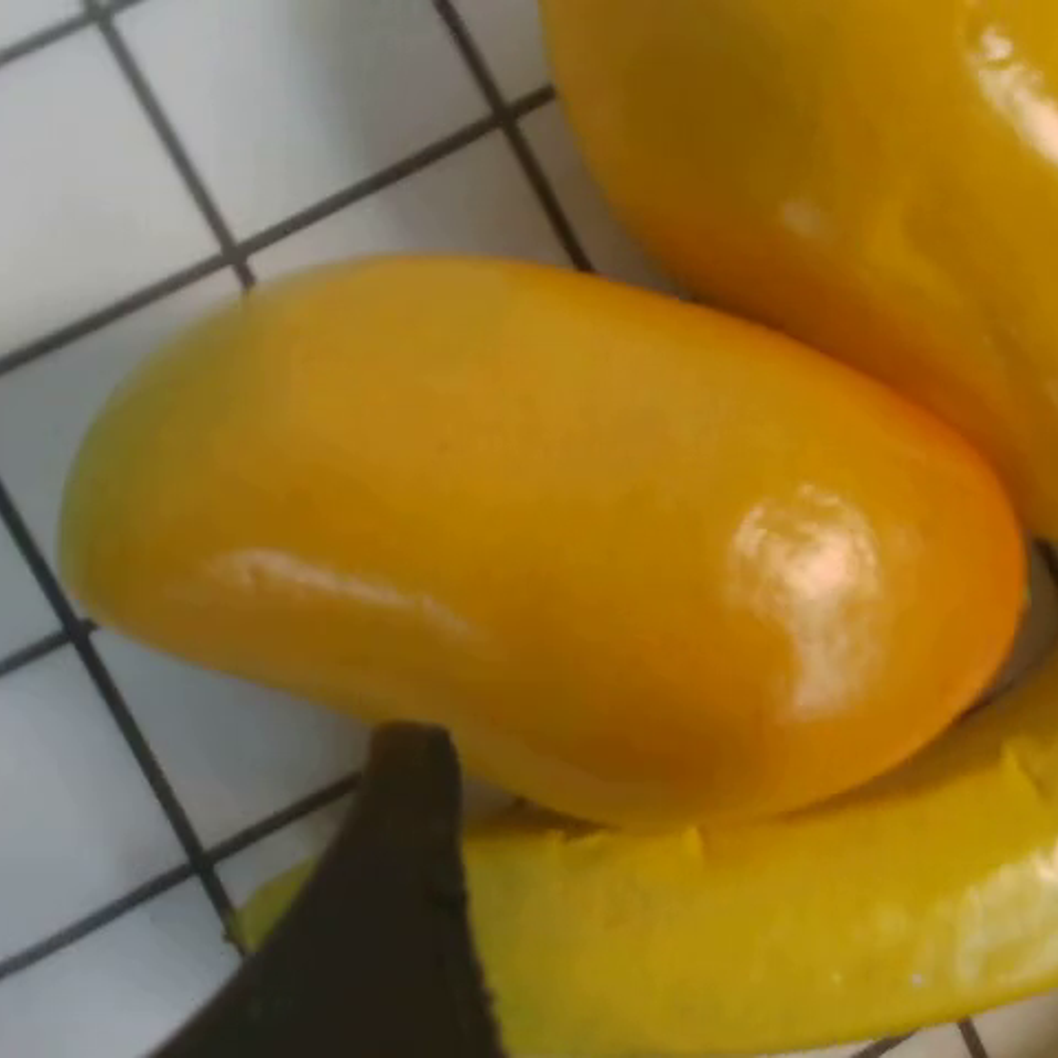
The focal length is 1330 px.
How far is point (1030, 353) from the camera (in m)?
0.154
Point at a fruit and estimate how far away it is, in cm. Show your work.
Location: (585, 523)
Edge pixels: (155, 363), (973, 697)
Span in pixels = √((973 − 155)² + (697 − 363)²) = 884 px
Actual span ≈ 10.2 cm
Depth = focal length × actual span ÷ span in pixels = 1330 × 10.2 ÷ 884 = 15.3 cm
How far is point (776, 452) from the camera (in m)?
0.144
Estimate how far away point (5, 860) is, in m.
0.189
